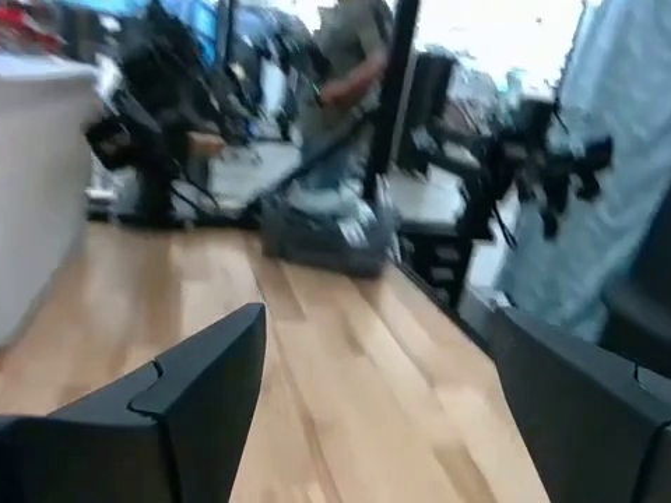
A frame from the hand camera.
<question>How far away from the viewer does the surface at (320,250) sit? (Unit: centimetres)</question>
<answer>64.8 cm</answer>
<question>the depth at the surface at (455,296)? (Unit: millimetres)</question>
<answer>935 mm</answer>
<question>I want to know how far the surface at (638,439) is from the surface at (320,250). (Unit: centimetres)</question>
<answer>59.1 cm</answer>
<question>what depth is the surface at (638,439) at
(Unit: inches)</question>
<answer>2.4 in</answer>
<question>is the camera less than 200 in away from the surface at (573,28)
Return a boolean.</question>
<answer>true</answer>
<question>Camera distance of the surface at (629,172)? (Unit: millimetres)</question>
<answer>2171 mm</answer>
